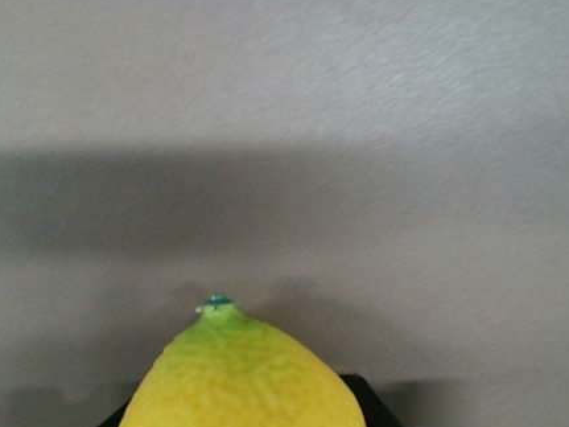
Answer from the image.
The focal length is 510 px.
How far from the camera would you say the surface at (128, 243) is, in centimeters? Round it. Reply in plain English.
Answer: In camera coordinates, the surface at (128, 243) has a depth of 14 centimetres.
From this vantage point, how far off is the surface at (501, 378), in centimeters? Round it. Reply in plain English.
Answer: The distance between the lens and the surface at (501, 378) is 15 centimetres.
What's the as-the-crow-flies distance from the surface at (391, 376) to the surface at (487, 300), in centimeters? Round it. Reply in plain English.
Answer: Taking depth into account, the surface at (391, 376) and the surface at (487, 300) are 4 centimetres apart.
Estimate depth: the surface at (515, 402). Report lengths in centimeters. Round it. Reply in plain English.
Answer: From the viewpoint of this photo, the surface at (515, 402) is 15 centimetres away.
